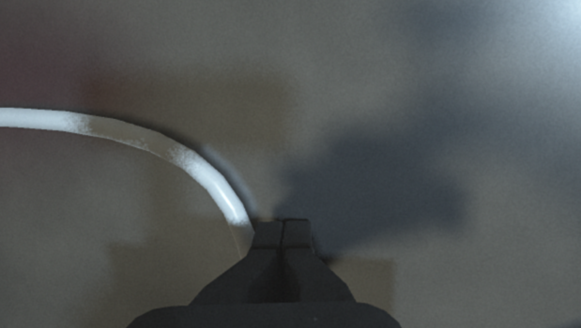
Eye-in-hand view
the point at (150, 272) depth estimate (centimeters) = 17.0
farthest of the point at (191, 216) and the point at (235, 39) = point at (191, 216)
real distance the point at (161, 279) to the point at (247, 16) (centimeters) = 10.4
the point at (161, 279) vs the point at (247, 16) nearer camera = point at (247, 16)
the point at (211, 37) depth (from camera) (centimeters) = 13.2
the point at (105, 227) distance to camera (centimeters) = 17.0
